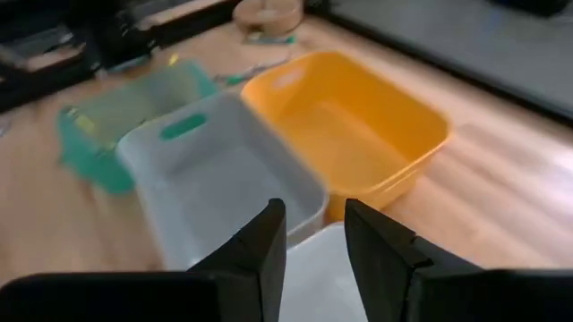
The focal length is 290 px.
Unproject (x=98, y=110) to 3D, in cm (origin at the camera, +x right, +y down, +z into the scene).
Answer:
(-26.1, -6.8, 38.8)

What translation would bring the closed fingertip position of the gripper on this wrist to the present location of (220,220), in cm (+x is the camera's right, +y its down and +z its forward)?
(-8.7, 4.6, 20.3)

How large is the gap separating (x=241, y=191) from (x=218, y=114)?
0.311 ft

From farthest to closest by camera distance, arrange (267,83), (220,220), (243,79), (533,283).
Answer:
1. (243,79)
2. (267,83)
3. (220,220)
4. (533,283)

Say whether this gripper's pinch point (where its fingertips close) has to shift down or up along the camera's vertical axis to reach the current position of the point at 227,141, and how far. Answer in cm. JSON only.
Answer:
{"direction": "up", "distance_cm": 4.3}

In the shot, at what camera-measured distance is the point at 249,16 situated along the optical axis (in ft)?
1.874

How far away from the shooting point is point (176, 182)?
349 millimetres

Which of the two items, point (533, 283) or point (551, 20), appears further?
point (551, 20)

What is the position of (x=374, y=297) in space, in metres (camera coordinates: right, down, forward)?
(0.022, 0.037, 0.078)

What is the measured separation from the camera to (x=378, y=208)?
0.961 ft

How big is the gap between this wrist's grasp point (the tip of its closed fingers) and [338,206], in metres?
0.143

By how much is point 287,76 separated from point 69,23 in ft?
1.342

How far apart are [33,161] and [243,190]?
31.6cm

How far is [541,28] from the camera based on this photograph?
6.740ft

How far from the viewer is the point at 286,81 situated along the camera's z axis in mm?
373

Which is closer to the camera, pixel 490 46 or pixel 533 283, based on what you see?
pixel 533 283

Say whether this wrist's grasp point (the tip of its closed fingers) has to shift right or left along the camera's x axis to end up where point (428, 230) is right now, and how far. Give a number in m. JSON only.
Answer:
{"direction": "right", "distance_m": 0.125}

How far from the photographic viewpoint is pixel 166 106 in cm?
43.5

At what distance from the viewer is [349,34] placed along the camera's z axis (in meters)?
0.553

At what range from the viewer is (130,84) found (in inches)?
15.64

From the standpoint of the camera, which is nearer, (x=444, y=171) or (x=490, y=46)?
(x=444, y=171)

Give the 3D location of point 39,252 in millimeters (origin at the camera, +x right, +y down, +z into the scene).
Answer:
(-271, 99, 308)

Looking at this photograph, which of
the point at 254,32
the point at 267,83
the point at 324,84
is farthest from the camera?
the point at 254,32

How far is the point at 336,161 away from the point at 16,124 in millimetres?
511

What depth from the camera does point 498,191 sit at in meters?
0.308

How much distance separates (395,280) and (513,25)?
2.793 m

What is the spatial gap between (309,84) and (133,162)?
0.234 meters
